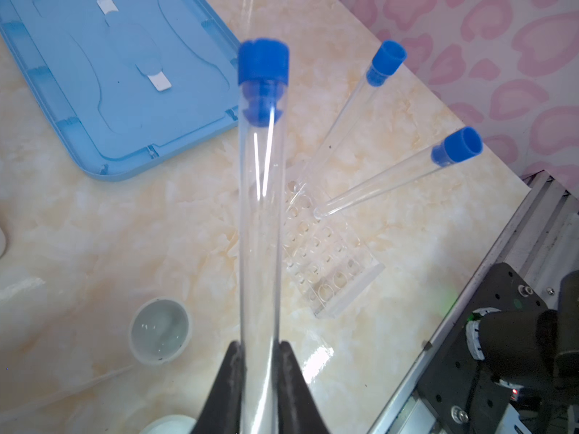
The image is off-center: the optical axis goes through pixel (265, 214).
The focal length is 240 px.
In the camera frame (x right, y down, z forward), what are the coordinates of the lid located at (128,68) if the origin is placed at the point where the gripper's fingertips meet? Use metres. (-0.158, -0.220, 0.203)
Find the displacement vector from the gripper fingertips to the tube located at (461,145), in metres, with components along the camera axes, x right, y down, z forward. (0.108, -0.086, 0.034)
